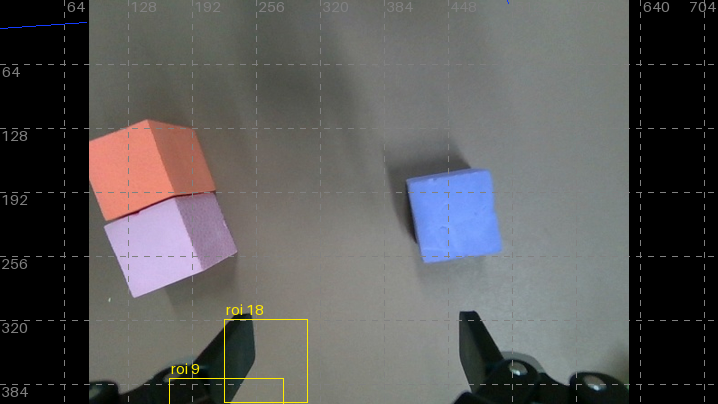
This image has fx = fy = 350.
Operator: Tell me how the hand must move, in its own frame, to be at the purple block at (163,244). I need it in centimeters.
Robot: 15.0 to the left, 0.7 up, 9.8 forward
